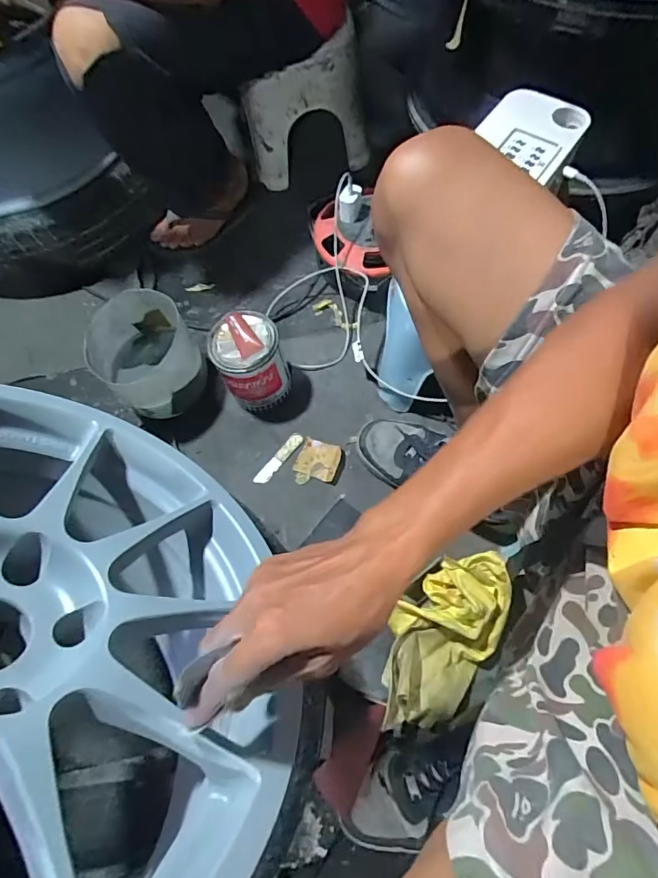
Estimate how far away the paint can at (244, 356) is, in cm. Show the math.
Edge pixels: (226, 315), (278, 403)
Physical size ≈ 15.7 cm
Size in the image = √((278 - 226)² + (403 - 315)²) = 102 px
Focal length ≈ 480 px
Depth = focal length · physical size / size in the image = 480 · 15.7 / 102 = 73.9 cm
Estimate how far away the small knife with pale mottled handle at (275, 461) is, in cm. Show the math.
Edge pixels: (300, 435), (257, 483)
Physical size ≈ 10.2 cm
Size in the image = √((300 - 257)² + (483 - 435)²) = 64 px
Depth = focal length · physical size / size in the image = 480 · 10.2 / 64 = 76.5 cm
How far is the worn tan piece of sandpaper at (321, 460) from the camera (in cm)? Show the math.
Edge pixels: (294, 460), (342, 460)
Physical size ≈ 7.4 cm
Size in the image = 342 - 294 = 48 px
Depth = focal length · physical size / size in the image = 480 · 7.4 / 48 = 74.0 cm
